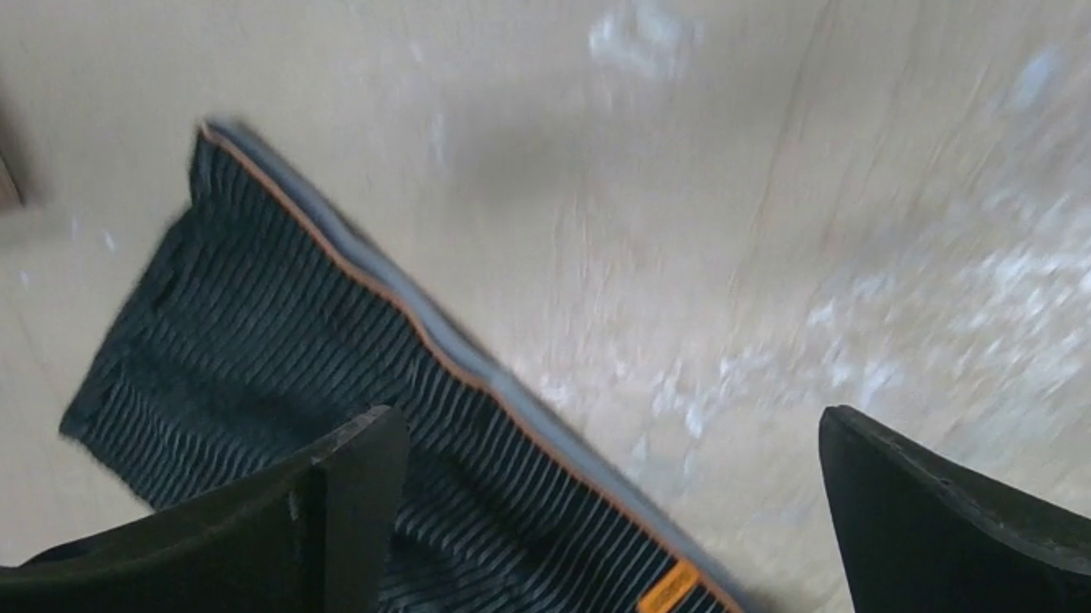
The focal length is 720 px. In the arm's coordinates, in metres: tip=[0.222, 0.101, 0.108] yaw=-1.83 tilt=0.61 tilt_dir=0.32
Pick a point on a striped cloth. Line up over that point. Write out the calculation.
Striped cloth: at (261, 343)
Spot straight below the gripper: (728, 281)
Offset right in the picture ≈ -0.207 m
Offset up in the picture ≈ -0.048 m
Picture right, in the arm's axes = (cos(yaw), sin(yaw)) = (cos(-1.83), sin(-1.83)) = (-0.256, -0.967)
Picture up, in the arm's axes = (-sin(yaw), cos(yaw)) = (0.967, -0.256)
Move = offset right · picture right + offset up · picture up = -0.207 · (-0.256, -0.967) + (-0.048) · (0.967, -0.256) = (0.007, 0.212) m
Target = tip + move = (0.222, 0.101) + (0.007, 0.212) = (0.229, 0.313) m
Distance to move = √(0.007² + 0.212²) = 0.212 m
Already lined up (within 0.02 m)? 0.212 ≥ 0.02, so no
